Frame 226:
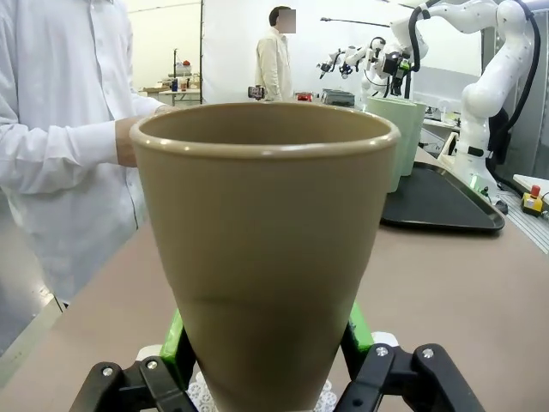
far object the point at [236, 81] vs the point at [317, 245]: the point at [236, 81]
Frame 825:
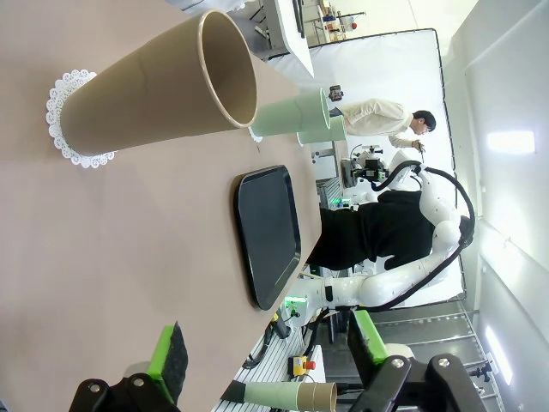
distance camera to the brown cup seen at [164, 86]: 7 in
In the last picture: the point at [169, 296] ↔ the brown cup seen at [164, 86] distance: 10 in
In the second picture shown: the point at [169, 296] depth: 14 in
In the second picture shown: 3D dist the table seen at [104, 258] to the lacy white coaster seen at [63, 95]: 6 in
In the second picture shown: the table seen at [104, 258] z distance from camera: 10 in
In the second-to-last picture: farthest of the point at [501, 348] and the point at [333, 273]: the point at [501, 348]
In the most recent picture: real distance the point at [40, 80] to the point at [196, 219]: 11 in
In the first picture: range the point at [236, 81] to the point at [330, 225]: 142 in
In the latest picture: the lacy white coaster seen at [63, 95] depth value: 9 in
